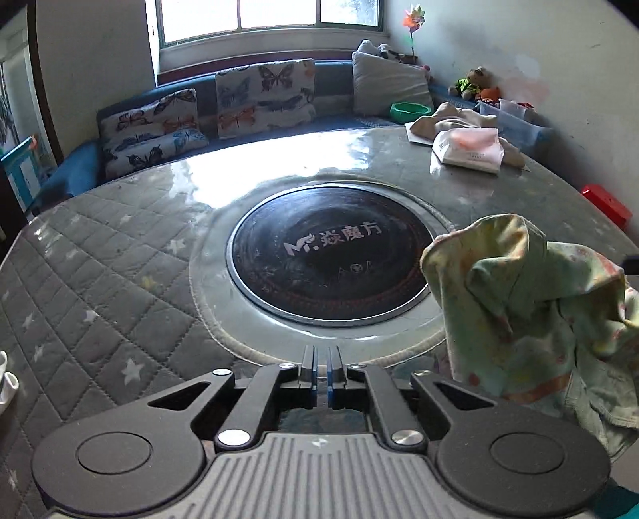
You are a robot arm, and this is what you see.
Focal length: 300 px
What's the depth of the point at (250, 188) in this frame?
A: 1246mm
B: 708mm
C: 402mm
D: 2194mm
C

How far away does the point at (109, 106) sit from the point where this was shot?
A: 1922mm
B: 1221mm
B

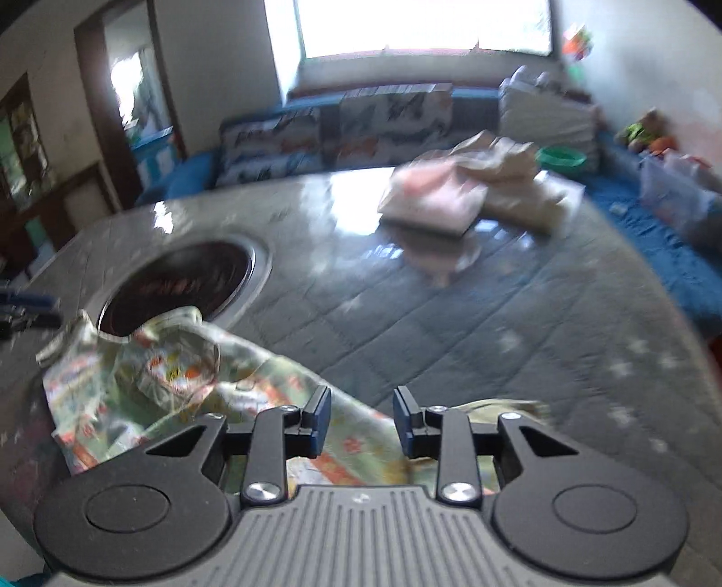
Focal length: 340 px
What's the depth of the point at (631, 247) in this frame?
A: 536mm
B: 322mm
B

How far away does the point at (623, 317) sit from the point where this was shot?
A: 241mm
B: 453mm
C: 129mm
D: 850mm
A

